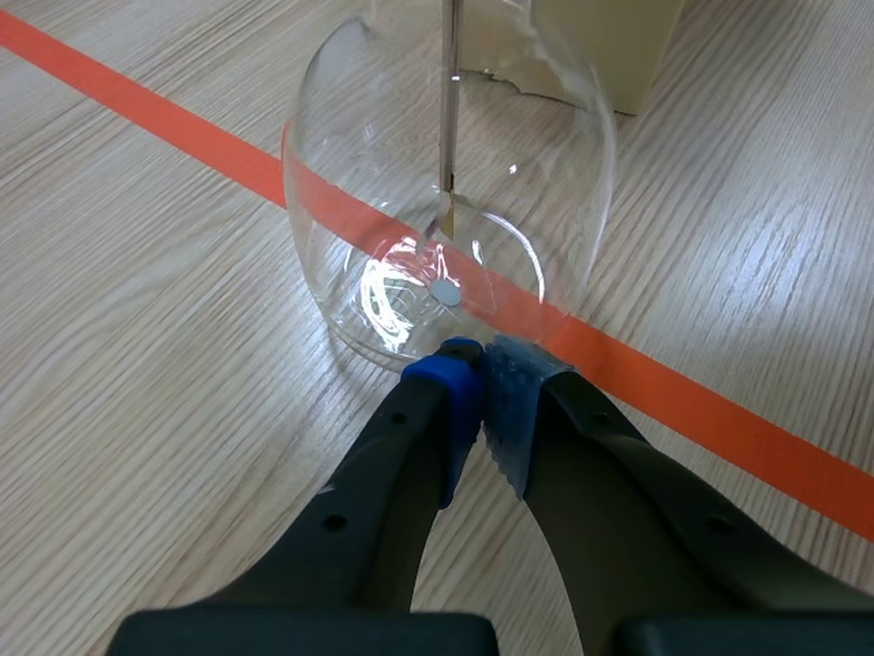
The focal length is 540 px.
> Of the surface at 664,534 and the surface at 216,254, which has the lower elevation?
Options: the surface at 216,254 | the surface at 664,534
the surface at 216,254
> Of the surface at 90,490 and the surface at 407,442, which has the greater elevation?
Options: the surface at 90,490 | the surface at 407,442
the surface at 407,442
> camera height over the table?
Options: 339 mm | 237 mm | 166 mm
166 mm
